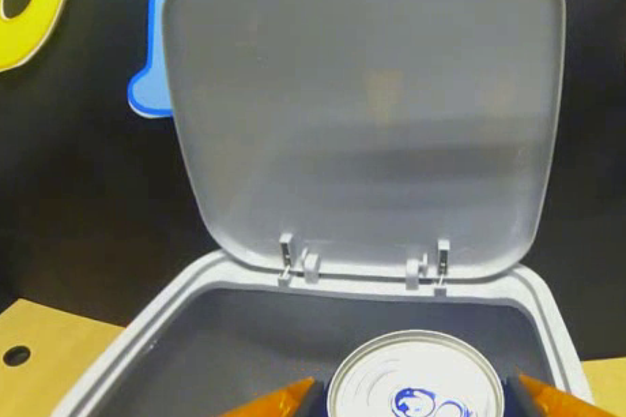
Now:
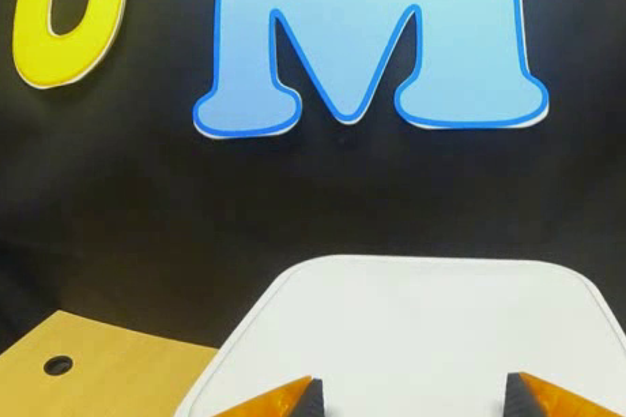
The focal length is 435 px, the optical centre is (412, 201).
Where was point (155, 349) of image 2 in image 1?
[107, 337]
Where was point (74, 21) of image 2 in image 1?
[23, 3]
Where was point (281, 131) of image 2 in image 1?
hidden
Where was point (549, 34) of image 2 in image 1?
hidden
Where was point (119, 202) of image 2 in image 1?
[66, 187]
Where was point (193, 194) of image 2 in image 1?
[135, 177]
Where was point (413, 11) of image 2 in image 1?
out of view
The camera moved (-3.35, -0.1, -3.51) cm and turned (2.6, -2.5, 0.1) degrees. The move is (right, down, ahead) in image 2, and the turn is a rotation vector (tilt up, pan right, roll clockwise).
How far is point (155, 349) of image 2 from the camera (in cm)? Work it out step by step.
In image 1: (107, 337)
Lens distortion: too large to triangulate
Depth ≈ 54.3 cm
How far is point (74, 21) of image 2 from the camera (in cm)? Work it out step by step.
In image 1: (23, 3)
Lens distortion: too large to triangulate
Depth ≈ 38.0 cm
